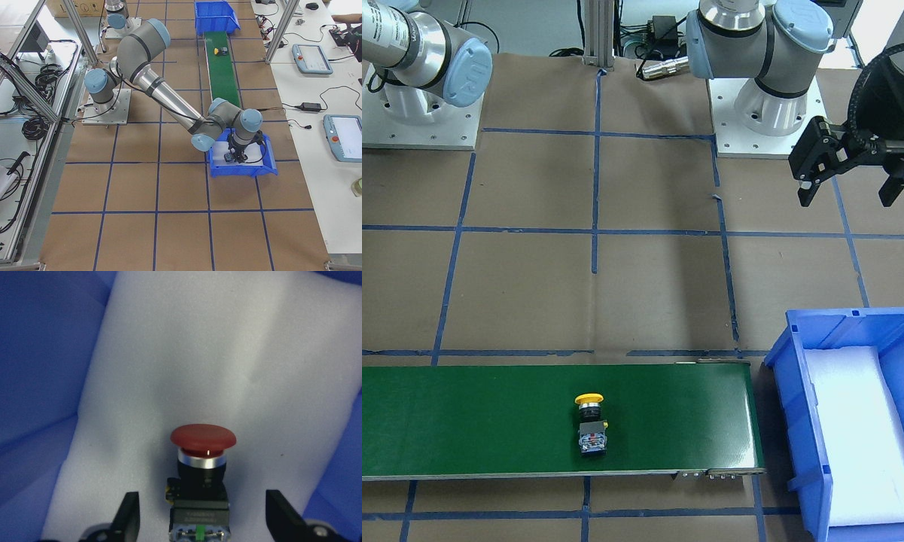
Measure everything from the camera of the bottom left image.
What's the tool-frame vertical offset between the gripper's line and the red button located at (203,438) in meters? 0.038 up
